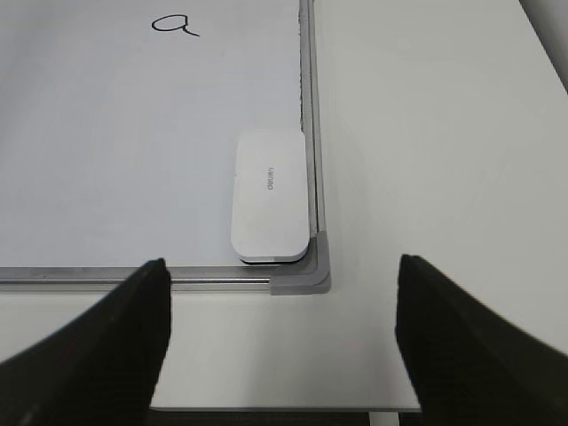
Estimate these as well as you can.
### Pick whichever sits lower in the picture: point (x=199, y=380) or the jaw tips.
Point (x=199, y=380)

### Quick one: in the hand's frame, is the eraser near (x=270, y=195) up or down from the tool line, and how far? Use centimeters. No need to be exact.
7 cm down

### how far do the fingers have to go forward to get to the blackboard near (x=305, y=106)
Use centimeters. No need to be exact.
34 cm

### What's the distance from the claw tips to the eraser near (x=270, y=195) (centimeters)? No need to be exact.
23 cm

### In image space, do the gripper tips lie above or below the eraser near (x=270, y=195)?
Below

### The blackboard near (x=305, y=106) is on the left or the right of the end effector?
Right

